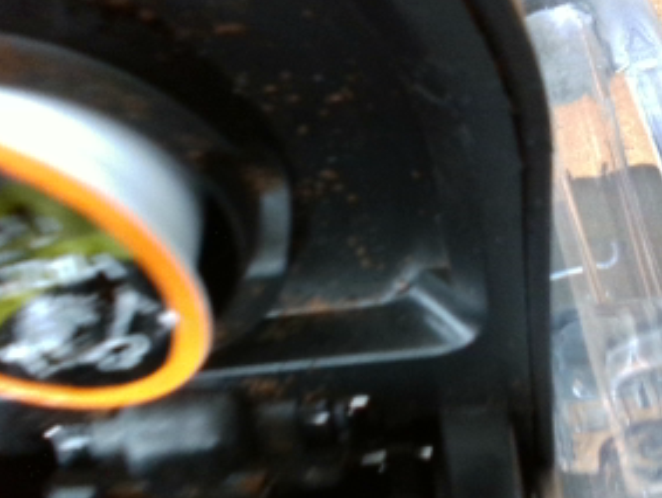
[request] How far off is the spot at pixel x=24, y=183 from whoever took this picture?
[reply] Its depth is about 6.9cm.
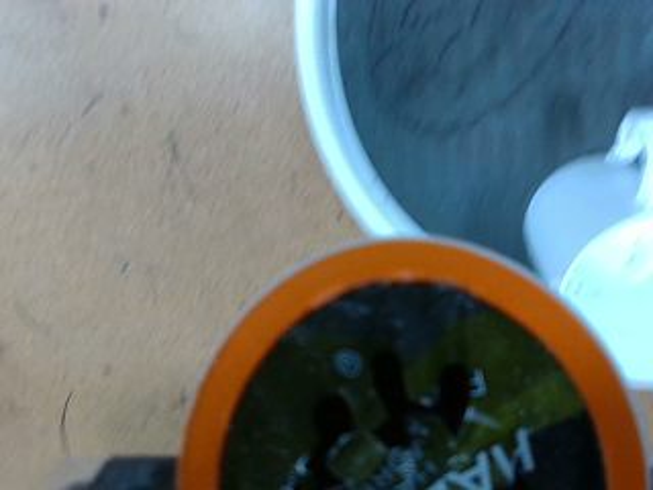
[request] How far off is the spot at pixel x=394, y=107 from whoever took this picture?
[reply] Its depth is about 28.2cm.
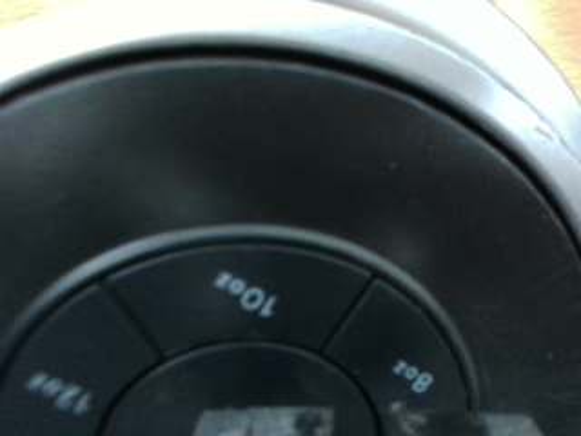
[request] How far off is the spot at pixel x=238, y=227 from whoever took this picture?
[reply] Its depth is about 6.6cm.
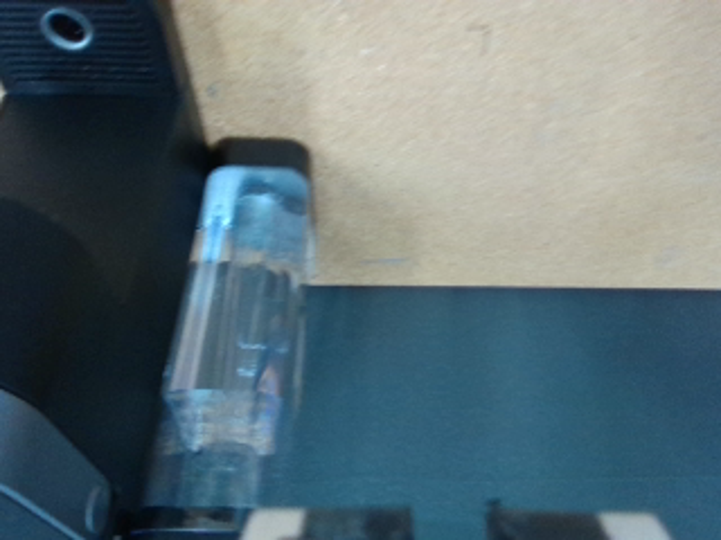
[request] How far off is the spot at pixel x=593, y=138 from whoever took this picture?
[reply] Its depth is about 52.7cm.
